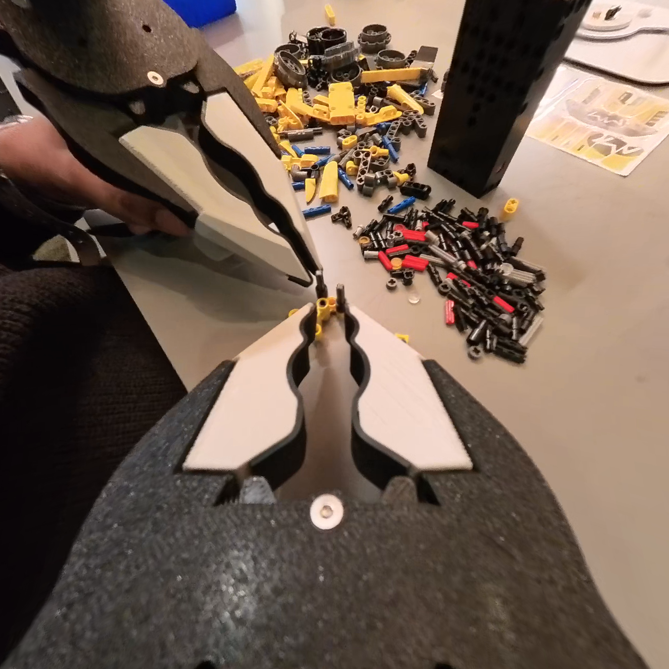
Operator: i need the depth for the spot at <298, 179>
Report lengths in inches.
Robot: ~9.5 inches.
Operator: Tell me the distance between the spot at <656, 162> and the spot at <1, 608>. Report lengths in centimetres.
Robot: ~46.8 centimetres.
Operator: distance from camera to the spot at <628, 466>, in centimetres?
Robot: ~13.7 centimetres.
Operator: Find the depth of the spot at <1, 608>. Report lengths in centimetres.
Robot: ~10.5 centimetres.
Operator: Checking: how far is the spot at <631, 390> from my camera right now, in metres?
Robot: ~0.152 metres.
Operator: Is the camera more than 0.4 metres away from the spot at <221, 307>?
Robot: No.
